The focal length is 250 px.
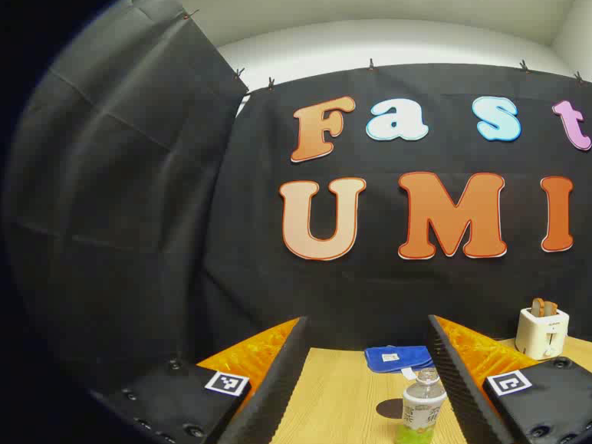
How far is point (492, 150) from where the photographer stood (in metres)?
0.586

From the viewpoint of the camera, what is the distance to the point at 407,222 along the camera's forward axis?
67.1 centimetres

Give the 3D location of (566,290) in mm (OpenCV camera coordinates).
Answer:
(810, 272, 376)

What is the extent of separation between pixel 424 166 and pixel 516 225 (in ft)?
1.251

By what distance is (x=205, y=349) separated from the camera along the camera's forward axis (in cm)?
79.9

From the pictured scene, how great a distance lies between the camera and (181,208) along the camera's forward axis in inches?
33.08

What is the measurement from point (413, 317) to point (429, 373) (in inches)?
18.42

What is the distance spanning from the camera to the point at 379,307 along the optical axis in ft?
2.232

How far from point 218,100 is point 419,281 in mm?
1267

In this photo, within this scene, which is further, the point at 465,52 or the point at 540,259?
the point at 465,52

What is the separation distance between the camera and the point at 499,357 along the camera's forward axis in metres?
0.064

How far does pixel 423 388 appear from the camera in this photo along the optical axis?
216 mm

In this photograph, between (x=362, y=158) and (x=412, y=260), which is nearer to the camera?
(x=412, y=260)

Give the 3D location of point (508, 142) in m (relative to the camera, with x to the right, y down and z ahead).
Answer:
(0.704, -0.321, 0.562)

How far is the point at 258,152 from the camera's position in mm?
1009

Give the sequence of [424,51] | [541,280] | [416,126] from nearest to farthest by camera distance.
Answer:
[541,280], [416,126], [424,51]

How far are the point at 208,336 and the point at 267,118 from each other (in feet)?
3.627

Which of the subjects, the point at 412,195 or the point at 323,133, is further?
the point at 323,133

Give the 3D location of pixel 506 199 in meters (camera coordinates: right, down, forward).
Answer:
(0.638, -0.076, 0.546)

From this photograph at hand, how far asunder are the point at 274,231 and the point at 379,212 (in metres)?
0.373

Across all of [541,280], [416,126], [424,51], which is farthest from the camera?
[424,51]

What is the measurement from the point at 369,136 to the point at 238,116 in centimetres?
73.3

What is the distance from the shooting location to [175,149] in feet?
2.721
